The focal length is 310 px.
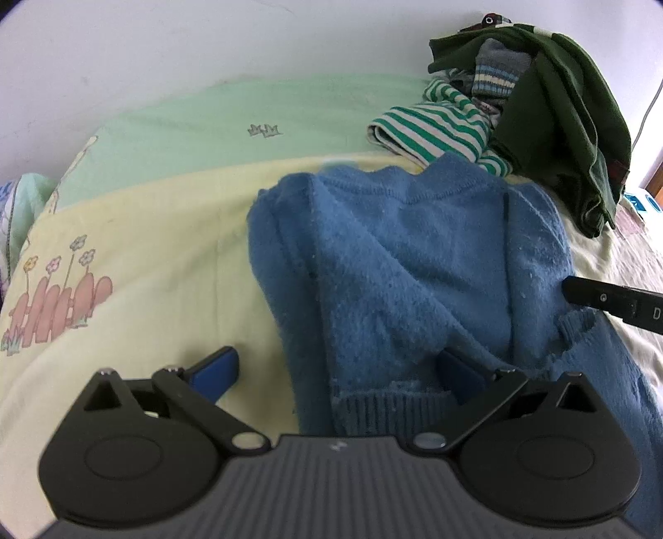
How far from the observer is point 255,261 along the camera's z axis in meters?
0.175

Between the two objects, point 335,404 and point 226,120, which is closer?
point 335,404

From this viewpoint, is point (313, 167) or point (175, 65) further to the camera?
point (175, 65)

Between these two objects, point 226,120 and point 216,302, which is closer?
point 216,302

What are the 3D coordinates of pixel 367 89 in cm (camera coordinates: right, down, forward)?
(3.6, -24.6, 35.5)

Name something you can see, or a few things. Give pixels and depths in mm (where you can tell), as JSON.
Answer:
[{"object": "yellow bedsheet", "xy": [166, 257], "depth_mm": 180}, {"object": "blue sweater", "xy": [414, 270]}]

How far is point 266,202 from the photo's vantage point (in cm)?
18.7

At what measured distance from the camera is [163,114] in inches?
11.58

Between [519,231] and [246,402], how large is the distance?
213 mm

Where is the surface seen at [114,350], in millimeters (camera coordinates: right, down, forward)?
(-129, 43, 139)

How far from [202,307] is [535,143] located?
0.327 metres

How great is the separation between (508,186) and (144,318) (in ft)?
0.940

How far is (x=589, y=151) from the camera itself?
0.679ft

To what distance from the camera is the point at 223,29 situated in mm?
280

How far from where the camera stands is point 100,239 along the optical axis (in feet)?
0.596

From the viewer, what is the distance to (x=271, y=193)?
0.190m

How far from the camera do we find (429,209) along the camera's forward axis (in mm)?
217

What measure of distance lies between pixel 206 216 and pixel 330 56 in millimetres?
311
